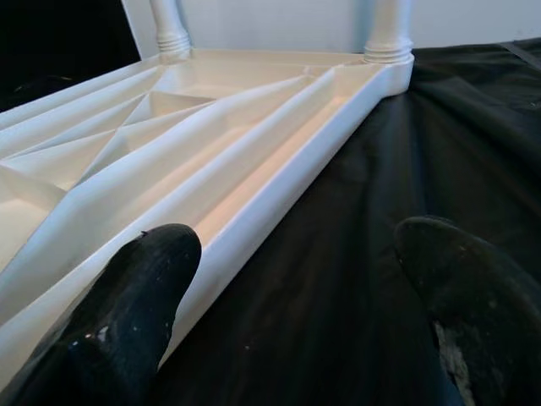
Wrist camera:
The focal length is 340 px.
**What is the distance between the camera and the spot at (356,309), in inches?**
5.9 in

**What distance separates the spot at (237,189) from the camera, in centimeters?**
21.2 cm

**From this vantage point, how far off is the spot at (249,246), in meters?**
0.164 m

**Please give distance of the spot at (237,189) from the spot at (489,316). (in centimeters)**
16.2 cm

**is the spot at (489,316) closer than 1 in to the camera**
no

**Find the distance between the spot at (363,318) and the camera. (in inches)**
5.7 in

